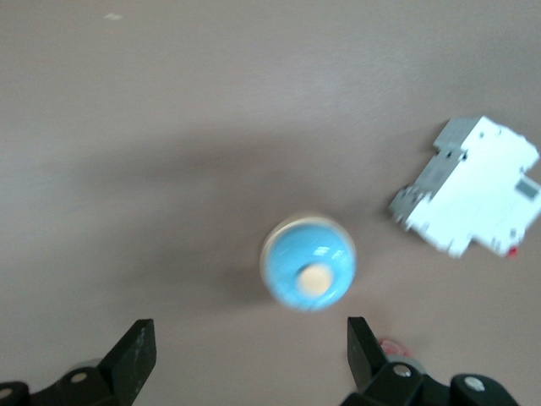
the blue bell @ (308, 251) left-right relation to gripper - right
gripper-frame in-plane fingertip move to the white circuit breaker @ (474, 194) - 13.1 cm to the right and 6.2 cm up
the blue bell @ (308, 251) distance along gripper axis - 3.9 cm
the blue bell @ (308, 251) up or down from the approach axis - up
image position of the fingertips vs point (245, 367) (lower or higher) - higher
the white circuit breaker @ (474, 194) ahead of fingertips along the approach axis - 3.5 cm
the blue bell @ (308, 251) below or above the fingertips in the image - above
